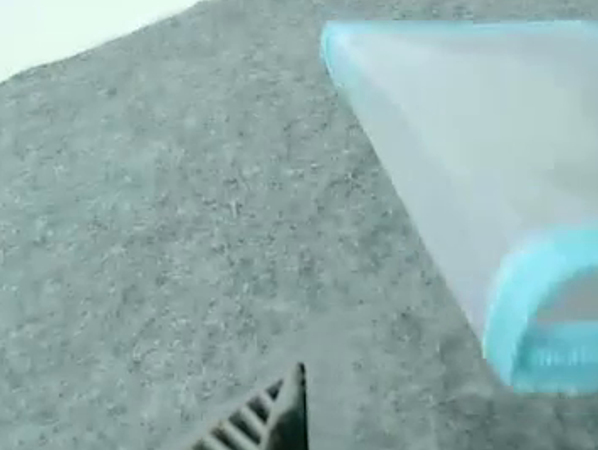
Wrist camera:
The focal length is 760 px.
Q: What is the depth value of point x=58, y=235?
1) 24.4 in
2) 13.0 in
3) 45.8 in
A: 2)
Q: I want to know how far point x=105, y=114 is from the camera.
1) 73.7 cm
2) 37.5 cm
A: 2)
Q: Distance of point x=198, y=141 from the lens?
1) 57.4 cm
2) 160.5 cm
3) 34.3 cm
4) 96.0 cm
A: 3)
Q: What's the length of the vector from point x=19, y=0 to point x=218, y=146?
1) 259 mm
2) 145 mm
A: 2)
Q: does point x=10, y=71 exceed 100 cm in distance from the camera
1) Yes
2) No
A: 2)
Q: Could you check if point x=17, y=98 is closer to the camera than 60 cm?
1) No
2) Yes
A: 2)
